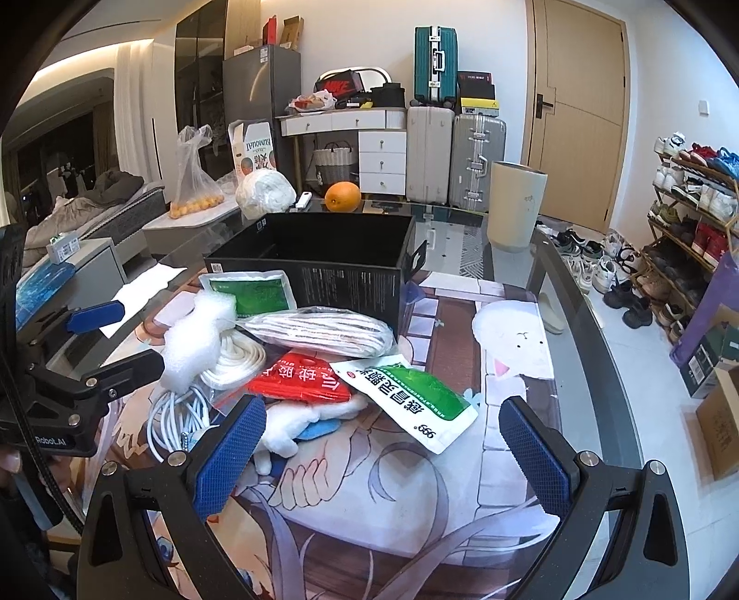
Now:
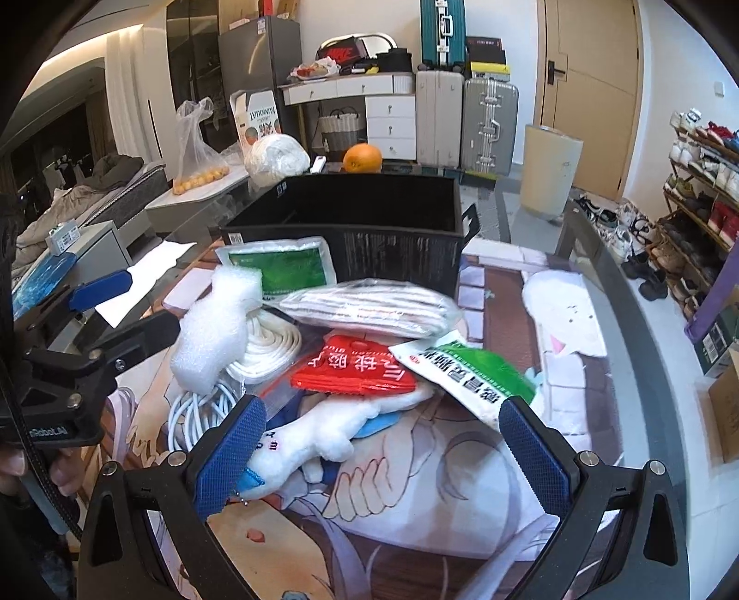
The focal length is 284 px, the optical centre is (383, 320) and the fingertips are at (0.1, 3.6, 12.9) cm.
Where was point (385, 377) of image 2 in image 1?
[323, 387]
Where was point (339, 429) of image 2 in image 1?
[283, 429]
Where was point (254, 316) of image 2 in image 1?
[228, 335]
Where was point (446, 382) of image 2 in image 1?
[376, 395]
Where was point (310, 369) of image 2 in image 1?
[264, 378]
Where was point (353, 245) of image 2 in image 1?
[310, 278]
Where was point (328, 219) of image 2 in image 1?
[294, 255]
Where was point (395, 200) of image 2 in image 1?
[359, 237]
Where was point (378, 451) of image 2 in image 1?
[319, 453]
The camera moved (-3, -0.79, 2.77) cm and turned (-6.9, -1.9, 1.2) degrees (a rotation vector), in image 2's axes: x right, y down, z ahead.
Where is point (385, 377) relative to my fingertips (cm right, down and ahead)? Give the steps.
Same point in image 1: (323, 387)
Lens distortion: small
Corrected for the turn = (323, 387) rotated by (6.9, 1.9, -1.2) degrees = (335, 353)
Parallax in x = 335 - 385 = -50 px
Pixels from centre = 335 - 383 = -48 px
Depth = (focal length · move right - pixels from centre · move ahead) / parallax = (284 · (-3) - (-48) · 2.77) / (-50) = (-852 - (-132.96)) / (-50) = -719.04 / (-50) = 14.4 cm
Right of the camera = (x - centre x) · depth / focal length = (385 - 383) · 14.4 / 284 = 0.1 cm
Down from the camera = (y - centre y) · depth / focal length = (377 - 320) · 14.4 / 284 = 2.9 cm
Offset = (right, down, depth) - fingertips = (0.1, 2.9, 14.4) - (0.1, 3.6, 12.9) = (0.0, -0.7, 1.5) cm
If I closed now, would that point be between the fingertips? no
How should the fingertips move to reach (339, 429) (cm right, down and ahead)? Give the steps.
Same point in image 1: (283, 429)
Lens distortion: too large to triangulate
Depth by eye ≈ 12.7 cm
Right of the camera ≈ -2.1 cm
Down from the camera ≈ 5.2 cm
Offset = (right, down, depth) - fingertips = (-2.1, 5.2, 12.7) - (0.1, 3.6, 12.9) = (-2.2, 1.6, -0.2) cm
If I closed now, would that point be between the fingertips? maybe
